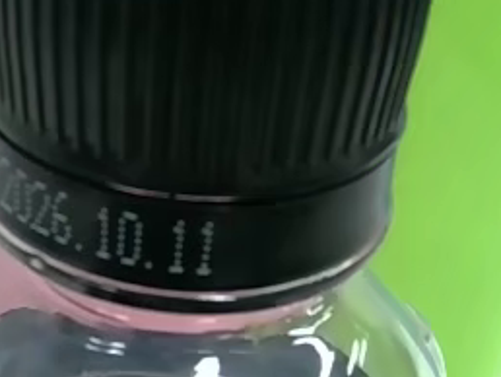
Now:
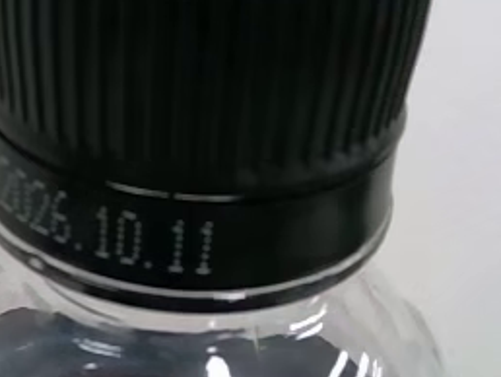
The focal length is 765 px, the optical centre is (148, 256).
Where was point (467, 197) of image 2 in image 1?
out of view
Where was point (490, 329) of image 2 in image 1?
out of view
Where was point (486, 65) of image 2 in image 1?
out of view
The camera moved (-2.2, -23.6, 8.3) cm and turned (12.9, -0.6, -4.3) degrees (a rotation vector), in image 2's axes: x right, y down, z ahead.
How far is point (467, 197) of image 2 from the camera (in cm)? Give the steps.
Match in image 1: out of view, so can't triangulate
Estimated depth ≈ 24.0 cm
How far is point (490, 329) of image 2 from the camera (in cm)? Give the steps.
Match in image 1: out of view, so can't triangulate
Estimated depth ≈ 26.3 cm
